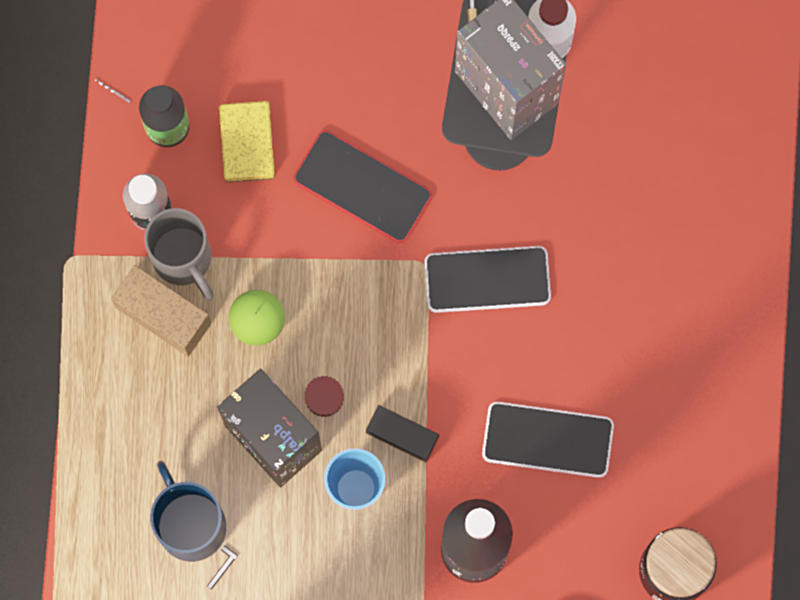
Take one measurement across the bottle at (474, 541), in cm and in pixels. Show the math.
Actual span ≈ 7.4 cm
Opposite edges: (442, 541), (511, 541)
Apparent span = 511 - 442 = 69 px
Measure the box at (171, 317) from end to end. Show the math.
Actual span ≈ 10.9 cm
Opposite edges: (121, 284), (201, 337)
Apparent span = √((201 - 121)² + (337 - 284)²) = 96 px
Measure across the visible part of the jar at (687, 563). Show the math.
Actual span ≈ 8.6 cm
Opposite edges: (639, 563), (716, 563)
Apparent span = 716 - 639 = 77 px
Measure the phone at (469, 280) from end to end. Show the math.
Actual span ≈ 14.0 cm
Opposite edges: (426, 283), (548, 275)
Apparent span = √((548 - 426)² + (283 - 275)²) = 122 px
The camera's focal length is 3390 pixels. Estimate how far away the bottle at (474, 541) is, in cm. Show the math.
Distance from the camera = focal length × actual span / apparent span = 3390 × 7.4 / 69 = 363.6 cm
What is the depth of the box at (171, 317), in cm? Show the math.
Distance from the camera = focal length × actual span / apparent span = 3390 × 10.9 / 96 = 384.9 cm
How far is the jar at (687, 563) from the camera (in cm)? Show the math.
Distance from the camera = focal length × actual span / apparent span = 3390 × 8.6 / 77 = 378.6 cm
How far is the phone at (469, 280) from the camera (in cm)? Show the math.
Distance from the camera = focal length × actual span / apparent span = 3390 × 14.0 / 122 = 389.0 cm
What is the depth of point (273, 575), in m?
3.846
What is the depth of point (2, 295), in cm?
462.9
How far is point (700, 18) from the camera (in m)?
3.953
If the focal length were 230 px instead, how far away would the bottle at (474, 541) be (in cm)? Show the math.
Distance from the camera = focal length × actual span / apparent span = 230 × 7.4 / 69 = 24.7 cm
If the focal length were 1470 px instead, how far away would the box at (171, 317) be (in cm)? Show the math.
Distance from the camera = focal length × actual span / apparent span = 1470 × 10.9 / 96 = 166.9 cm
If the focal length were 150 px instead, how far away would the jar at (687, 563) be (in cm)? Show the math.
Distance from the camera = focal length × actual span / apparent span = 150 × 8.6 / 77 = 16.8 cm
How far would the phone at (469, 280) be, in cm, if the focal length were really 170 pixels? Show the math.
Distance from the camera = focal length × actual span / apparent span = 170 × 14.0 / 122 = 19.5 cm
